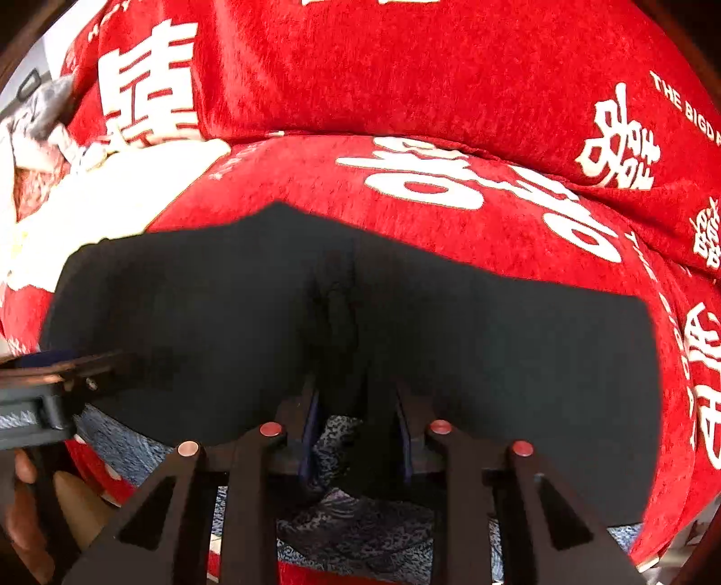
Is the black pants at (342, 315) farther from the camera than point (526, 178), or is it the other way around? point (526, 178)
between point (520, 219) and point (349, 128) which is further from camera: point (349, 128)
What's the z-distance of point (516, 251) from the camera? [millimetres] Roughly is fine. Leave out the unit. 206
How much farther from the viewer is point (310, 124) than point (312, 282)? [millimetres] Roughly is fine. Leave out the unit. 211
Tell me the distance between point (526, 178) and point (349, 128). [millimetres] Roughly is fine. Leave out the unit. 264
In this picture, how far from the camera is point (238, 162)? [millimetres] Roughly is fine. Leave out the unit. 331
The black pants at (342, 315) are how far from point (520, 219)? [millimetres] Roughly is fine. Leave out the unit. 218
